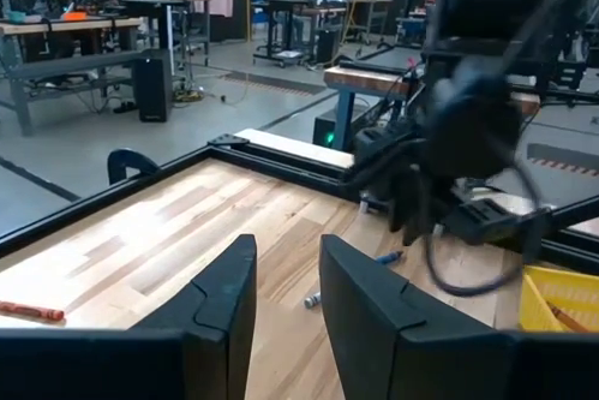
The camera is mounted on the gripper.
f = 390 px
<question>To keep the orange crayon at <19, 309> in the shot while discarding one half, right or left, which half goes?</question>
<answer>Right.</answer>
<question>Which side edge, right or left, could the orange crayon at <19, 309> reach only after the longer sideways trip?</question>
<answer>Right.</answer>
